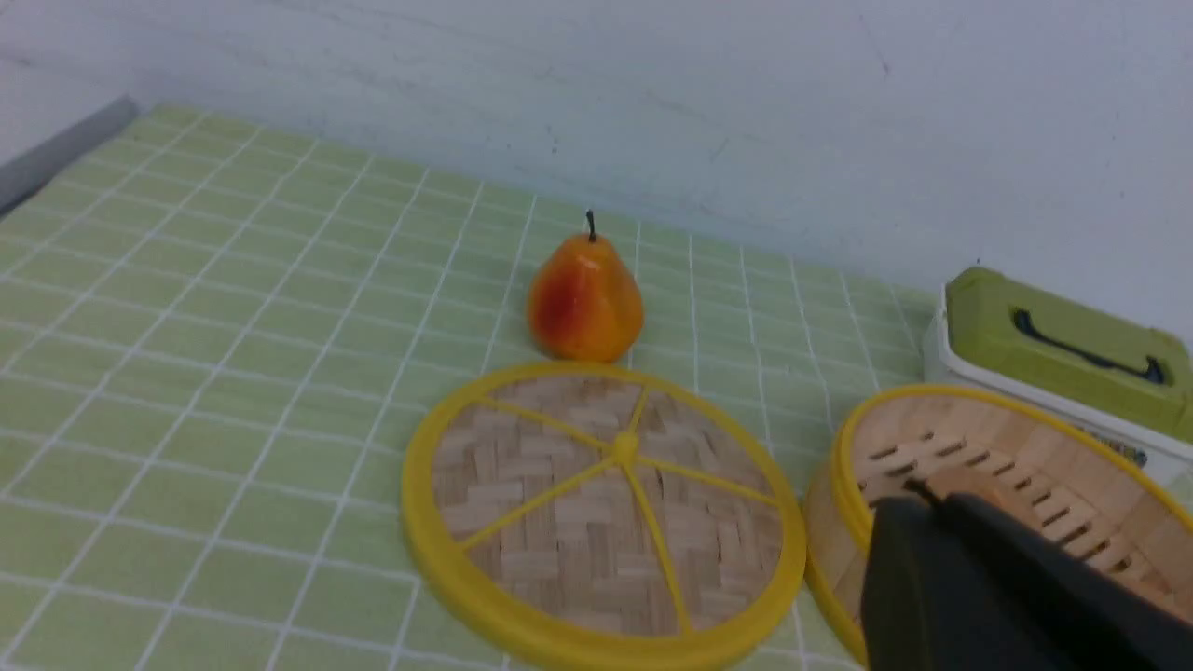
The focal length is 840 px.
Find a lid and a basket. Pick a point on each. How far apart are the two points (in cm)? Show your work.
Lid: at (596, 504), depth ~ 44.4 cm
Basket: at (960, 434), depth ~ 52.5 cm
Offset in the image plane ~ 22.7 cm
Depth offset = 52.5 - 44.4 = 8.1 cm
Total distance = sqrt(offset in the image plane**2 + depth offset**2) = sqrt(22.7**2 + 8.1**2) = 24.1 cm
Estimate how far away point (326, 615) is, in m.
0.381
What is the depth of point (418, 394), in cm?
52.0
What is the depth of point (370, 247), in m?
0.640
